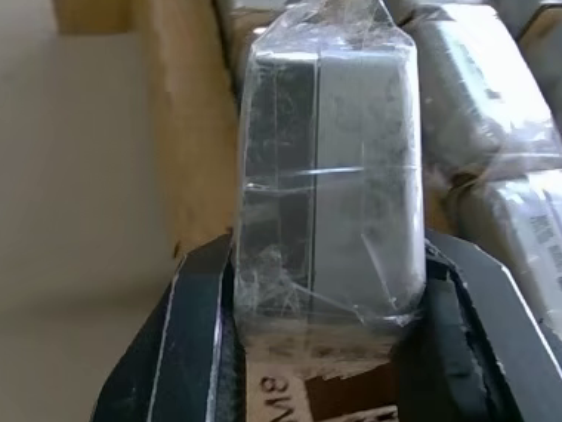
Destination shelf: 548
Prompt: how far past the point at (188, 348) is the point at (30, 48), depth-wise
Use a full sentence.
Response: The difference in camera distance, the point at (30, 48) minus the point at (188, 348), is 12.9 cm.

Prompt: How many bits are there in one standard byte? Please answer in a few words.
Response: Eight bits

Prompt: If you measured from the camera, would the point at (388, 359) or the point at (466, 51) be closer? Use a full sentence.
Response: The nearer to the camera, of the point at (388, 359) and the point at (466, 51), is the point at (388, 359).

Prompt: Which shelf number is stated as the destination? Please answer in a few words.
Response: Shelf 548

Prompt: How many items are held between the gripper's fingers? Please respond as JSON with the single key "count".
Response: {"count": 1}

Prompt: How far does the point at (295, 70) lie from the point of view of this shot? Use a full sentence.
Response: Along the camera's viewing axis, the point at (295, 70) is 8.1 cm out.

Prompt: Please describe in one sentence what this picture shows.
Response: A dark gripper holds a grey and black rectangular item in clear wrapping, with similar wrapped items on the right and a brown cardboard edge and a pale surface on the left.

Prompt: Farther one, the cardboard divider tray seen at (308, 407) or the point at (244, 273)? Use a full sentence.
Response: Comparing how far the cardboard divider tray seen at (308, 407) and the point at (244, 273) are from the camera, the farther is the cardboard divider tray seen at (308, 407).

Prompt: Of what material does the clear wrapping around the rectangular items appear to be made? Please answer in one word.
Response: Plastic

